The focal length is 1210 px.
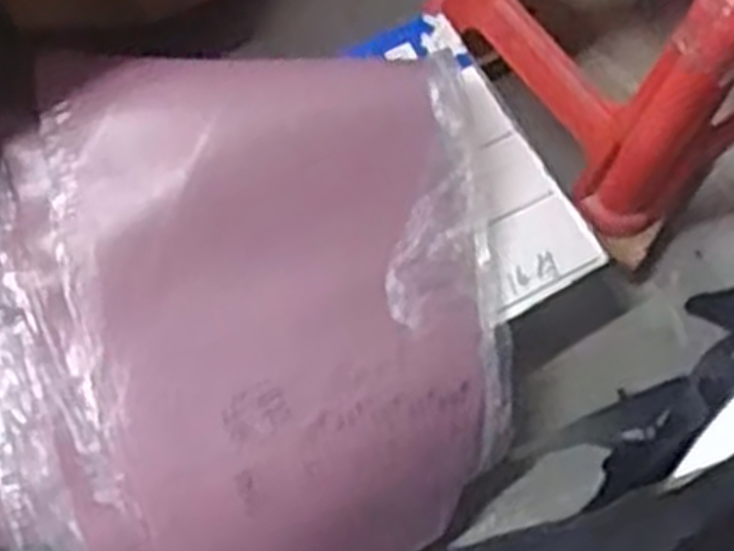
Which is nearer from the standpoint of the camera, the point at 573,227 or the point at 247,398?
the point at 247,398

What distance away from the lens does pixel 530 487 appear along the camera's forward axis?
1372 millimetres

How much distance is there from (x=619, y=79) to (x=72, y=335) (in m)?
0.870

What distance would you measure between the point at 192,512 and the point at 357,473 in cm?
16.3

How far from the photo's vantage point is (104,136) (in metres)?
1.242

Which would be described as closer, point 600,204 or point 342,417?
point 342,417

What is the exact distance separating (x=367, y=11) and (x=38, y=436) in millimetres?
749

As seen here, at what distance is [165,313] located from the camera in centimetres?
122.8

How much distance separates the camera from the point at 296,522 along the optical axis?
46.19 inches

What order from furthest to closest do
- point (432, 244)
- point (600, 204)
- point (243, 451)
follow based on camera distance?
point (600, 204), point (432, 244), point (243, 451)

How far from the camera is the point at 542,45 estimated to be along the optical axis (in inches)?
59.59

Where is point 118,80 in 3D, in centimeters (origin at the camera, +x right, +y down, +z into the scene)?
(-26.2, -20.4, 124.9)

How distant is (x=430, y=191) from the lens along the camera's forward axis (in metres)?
1.300

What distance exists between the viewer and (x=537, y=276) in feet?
4.408

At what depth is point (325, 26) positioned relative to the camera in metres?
1.608

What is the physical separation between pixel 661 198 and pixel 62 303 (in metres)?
0.705

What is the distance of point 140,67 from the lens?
127.2 cm

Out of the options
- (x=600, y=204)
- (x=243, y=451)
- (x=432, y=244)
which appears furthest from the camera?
(x=600, y=204)

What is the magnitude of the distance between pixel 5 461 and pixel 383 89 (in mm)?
552

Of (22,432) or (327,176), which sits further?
(327,176)

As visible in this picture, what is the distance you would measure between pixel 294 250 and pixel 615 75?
633mm

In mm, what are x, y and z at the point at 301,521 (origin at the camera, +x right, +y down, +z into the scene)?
(-64, 236, 1174)

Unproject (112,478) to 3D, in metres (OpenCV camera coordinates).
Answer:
(-0.240, 0.191, 1.139)
